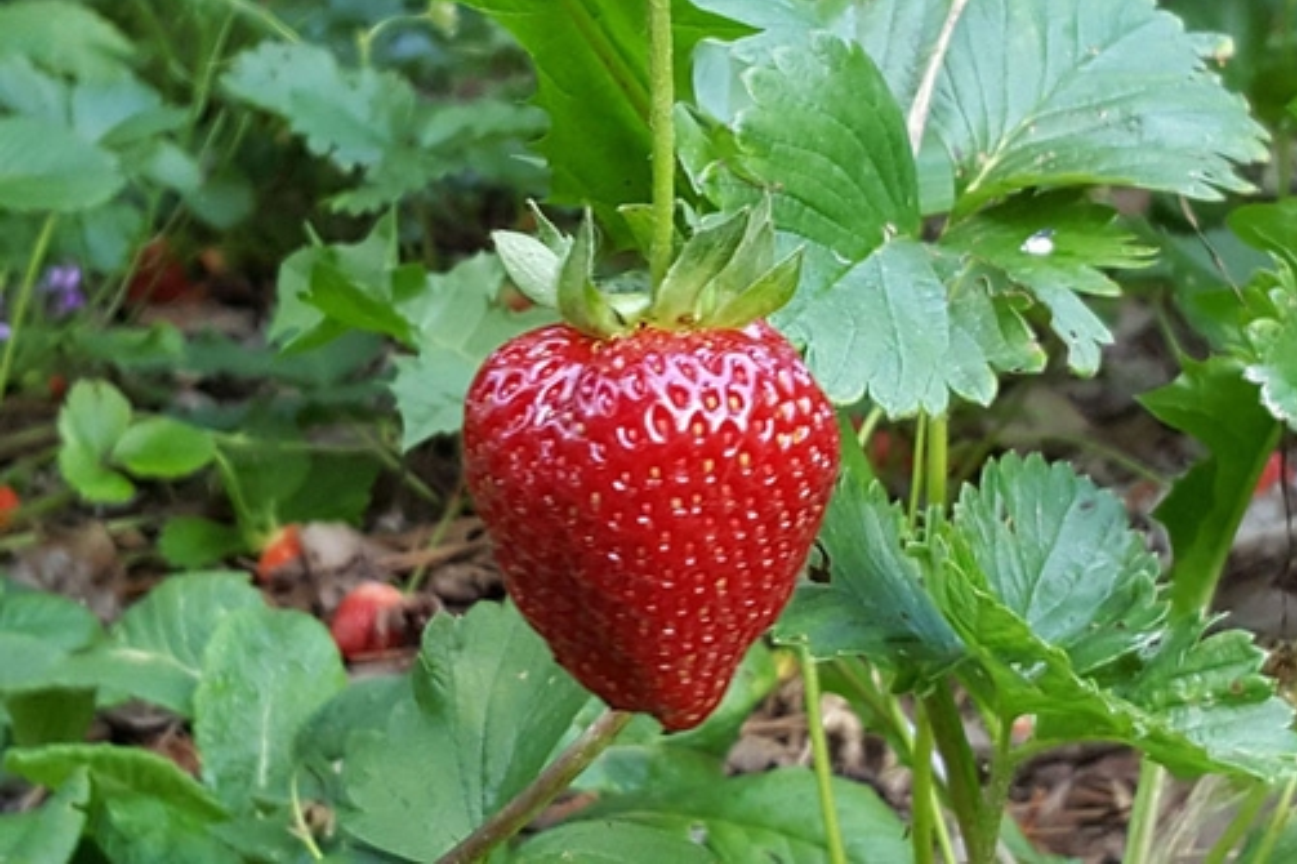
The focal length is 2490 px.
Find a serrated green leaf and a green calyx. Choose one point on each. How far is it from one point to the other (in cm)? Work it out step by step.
Serrated green leaf: at (1099, 630), depth ~ 25.5 cm
Green calyx: at (684, 290), depth ~ 22.1 cm
Offset across the image ~ 5.3 cm
Depth offset = 25.5 - 22.1 = 3.4 cm
Total distance = sqrt(offset across the image**2 + depth offset**2) = sqrt(5.3**2 + 3.4**2) = 6.3 cm
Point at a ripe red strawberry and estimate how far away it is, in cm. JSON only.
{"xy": [651, 499], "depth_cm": 21.5}
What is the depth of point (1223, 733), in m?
0.243
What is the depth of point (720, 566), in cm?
21.9
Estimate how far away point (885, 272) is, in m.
0.261
